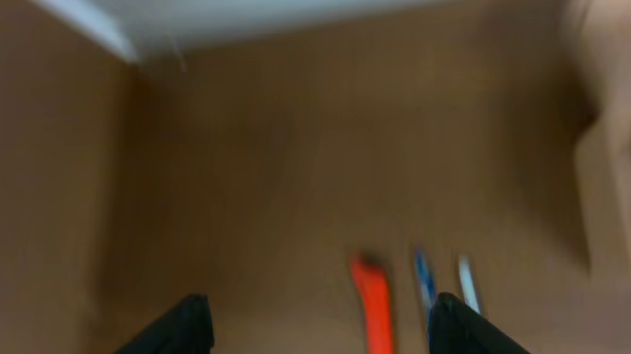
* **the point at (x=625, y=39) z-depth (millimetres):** 398
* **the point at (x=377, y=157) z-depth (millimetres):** 461
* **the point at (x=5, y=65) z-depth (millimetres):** 488
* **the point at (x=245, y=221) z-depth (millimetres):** 502
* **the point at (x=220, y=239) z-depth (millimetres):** 509
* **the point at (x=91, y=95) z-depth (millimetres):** 595
